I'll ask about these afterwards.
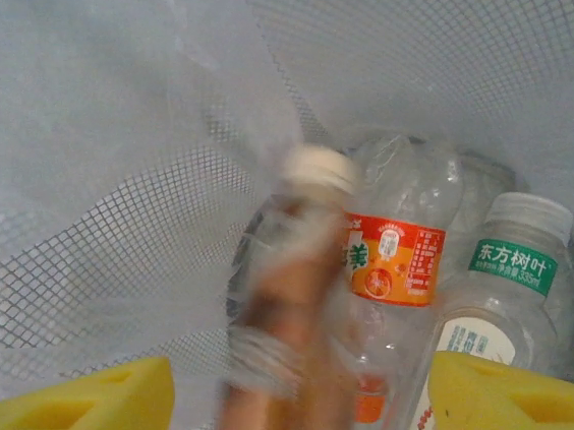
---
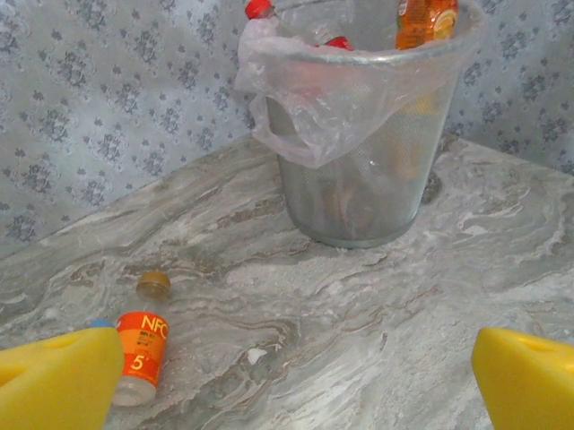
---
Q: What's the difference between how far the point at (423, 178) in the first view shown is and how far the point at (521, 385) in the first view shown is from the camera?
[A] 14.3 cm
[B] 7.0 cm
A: A
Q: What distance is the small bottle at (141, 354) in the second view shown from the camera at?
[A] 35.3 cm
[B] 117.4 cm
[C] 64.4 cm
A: A
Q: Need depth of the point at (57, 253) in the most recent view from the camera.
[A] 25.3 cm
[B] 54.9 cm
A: B
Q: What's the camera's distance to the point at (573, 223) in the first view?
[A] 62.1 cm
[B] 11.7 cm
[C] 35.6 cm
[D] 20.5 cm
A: D
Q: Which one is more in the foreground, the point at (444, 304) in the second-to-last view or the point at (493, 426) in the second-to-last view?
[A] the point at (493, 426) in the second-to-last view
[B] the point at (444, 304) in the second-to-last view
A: A
